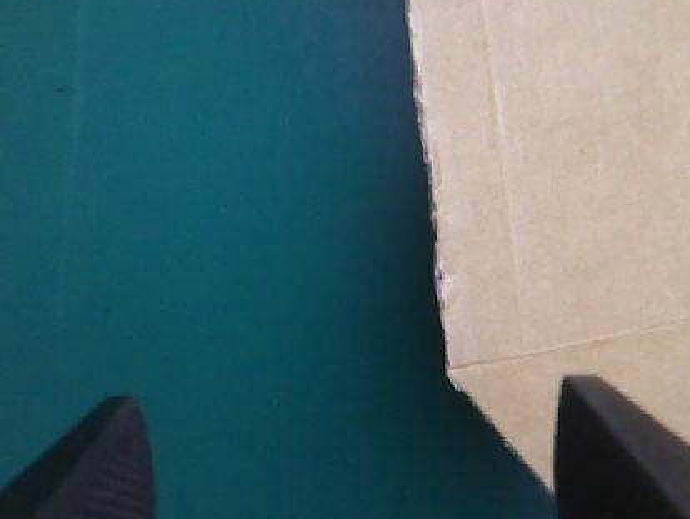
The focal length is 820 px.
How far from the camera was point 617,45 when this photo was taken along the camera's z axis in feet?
0.777

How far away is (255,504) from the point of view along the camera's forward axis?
0.273m

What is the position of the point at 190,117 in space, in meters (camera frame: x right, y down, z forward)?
(-0.050, -0.046, 0.268)

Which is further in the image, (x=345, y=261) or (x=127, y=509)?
(x=345, y=261)

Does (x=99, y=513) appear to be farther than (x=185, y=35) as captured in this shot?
No

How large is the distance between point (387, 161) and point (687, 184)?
0.088 meters

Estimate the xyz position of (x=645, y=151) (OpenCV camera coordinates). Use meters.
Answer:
(0.087, -0.032, 0.239)

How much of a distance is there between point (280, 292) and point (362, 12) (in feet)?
0.304

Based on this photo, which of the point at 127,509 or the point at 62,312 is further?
the point at 62,312

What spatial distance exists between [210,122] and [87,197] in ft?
0.164

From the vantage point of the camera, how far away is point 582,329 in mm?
238

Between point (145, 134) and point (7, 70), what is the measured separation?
0.054m

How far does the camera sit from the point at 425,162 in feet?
0.800

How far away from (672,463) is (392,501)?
183 mm

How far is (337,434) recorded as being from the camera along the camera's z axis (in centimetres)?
26.6

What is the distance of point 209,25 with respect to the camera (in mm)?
265

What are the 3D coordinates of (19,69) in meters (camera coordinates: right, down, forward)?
(-0.110, -0.064, 0.278)

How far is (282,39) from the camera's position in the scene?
0.261m

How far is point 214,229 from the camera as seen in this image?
26.9 centimetres

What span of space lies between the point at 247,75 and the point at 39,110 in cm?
7.4

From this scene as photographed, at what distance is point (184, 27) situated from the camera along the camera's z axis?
0.266 meters
